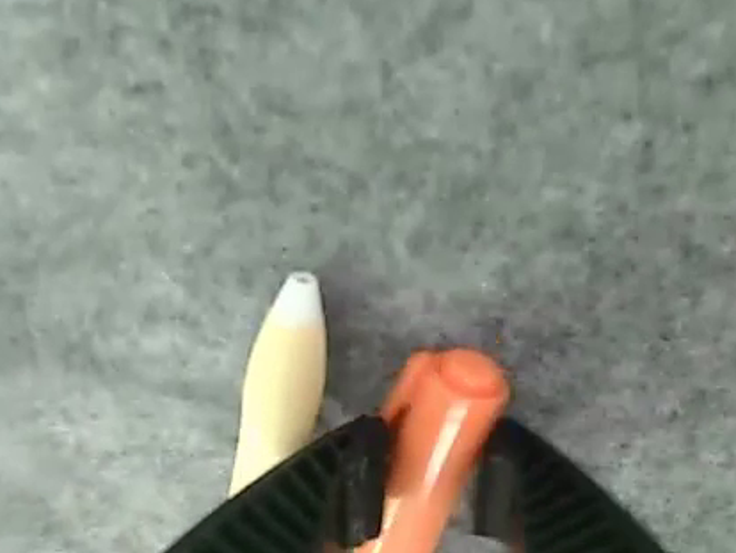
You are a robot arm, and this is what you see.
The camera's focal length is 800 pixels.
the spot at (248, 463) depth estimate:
5 in
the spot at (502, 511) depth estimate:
4 in
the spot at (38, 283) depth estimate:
5 in
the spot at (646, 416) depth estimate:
5 in
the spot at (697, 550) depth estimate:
5 in
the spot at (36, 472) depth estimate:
5 in
